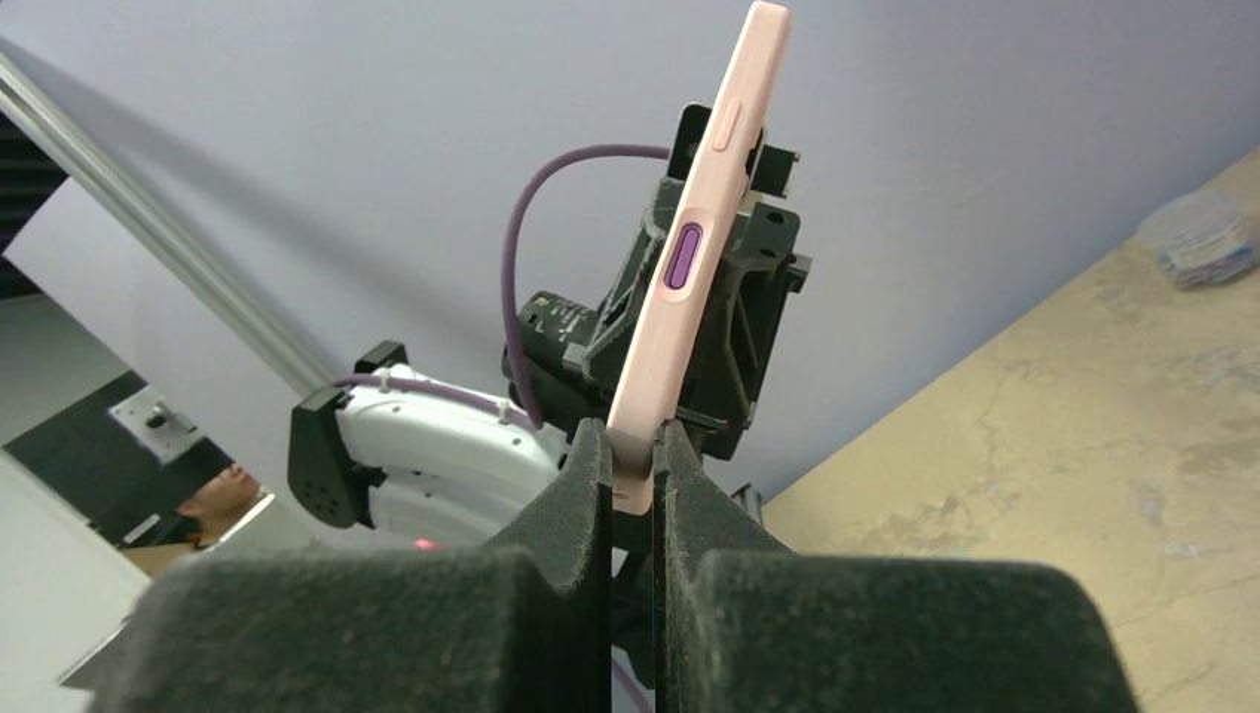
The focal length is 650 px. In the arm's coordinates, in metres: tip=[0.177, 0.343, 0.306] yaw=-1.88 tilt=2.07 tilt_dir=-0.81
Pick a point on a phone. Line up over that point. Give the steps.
Phone: pixel (645, 400)
Spot straight below the gripper: below the image
Offset right in the image ≈ 0.008 m
Offset up in the image ≈ -0.008 m (measured in the arm's xy plane; from this camera angle, the point appears above the landing spot)
Image right, in the arm's axes = (cos(yaw), sin(yaw)) = (cos(-1.88), sin(-1.88)) = (-0.304, -0.953)
Image up, in the arm's axes = (-sin(yaw), cos(yaw)) = (0.953, -0.304)
Move = offset right × image right + offset up × image up = 0.008 × (-0.304, -0.953) + (-0.008) × (0.953, -0.304) = (-0.010, -0.005) m
Target = tip + move = (0.177, 0.343) + (-0.010, -0.005) = (0.167, 0.338) m
Distance to move = √((-0.010)² + (-0.005)²) = 0.011 m
Already lined up (within 0.02 m)? 0.011 < 0.02, so yes
